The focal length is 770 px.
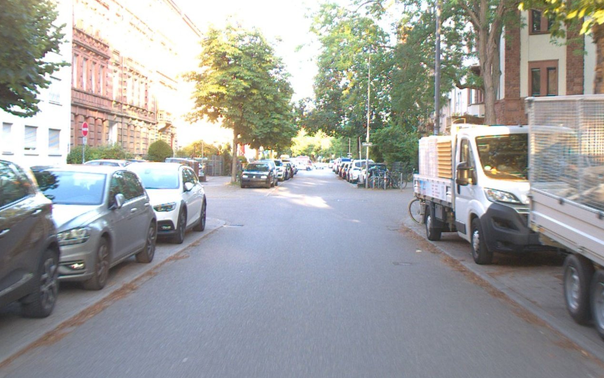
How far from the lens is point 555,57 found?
4751 cm

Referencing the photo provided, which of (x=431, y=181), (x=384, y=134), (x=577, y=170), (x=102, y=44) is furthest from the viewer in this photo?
(x=384, y=134)

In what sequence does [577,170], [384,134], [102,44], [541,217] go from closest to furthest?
[577,170], [541,217], [102,44], [384,134]

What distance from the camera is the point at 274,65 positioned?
46233mm

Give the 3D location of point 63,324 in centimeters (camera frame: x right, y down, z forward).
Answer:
(-227, 123, 753)

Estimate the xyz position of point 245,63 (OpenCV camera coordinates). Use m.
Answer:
(-3.36, -7.15, 46.05)

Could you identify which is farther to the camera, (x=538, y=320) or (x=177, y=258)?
(x=177, y=258)

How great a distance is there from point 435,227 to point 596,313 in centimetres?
878

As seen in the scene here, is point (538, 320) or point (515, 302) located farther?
point (515, 302)

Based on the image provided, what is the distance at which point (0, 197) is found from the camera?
267 inches

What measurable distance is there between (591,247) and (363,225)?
12.7 m

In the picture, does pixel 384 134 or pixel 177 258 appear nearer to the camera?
pixel 177 258

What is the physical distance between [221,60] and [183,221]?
32333 mm

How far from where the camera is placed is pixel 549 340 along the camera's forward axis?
6864 millimetres

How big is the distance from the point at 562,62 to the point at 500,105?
5391mm

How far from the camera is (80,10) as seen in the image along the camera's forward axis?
1893 inches

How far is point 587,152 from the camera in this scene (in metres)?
7.03

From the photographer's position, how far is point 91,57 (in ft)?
165

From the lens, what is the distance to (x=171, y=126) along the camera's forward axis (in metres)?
73.8

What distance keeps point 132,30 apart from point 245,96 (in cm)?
1827

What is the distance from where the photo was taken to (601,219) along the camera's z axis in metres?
6.82

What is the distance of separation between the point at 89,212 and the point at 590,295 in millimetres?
5836

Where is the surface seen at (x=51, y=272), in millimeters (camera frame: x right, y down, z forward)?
(-2389, 751, 7529)
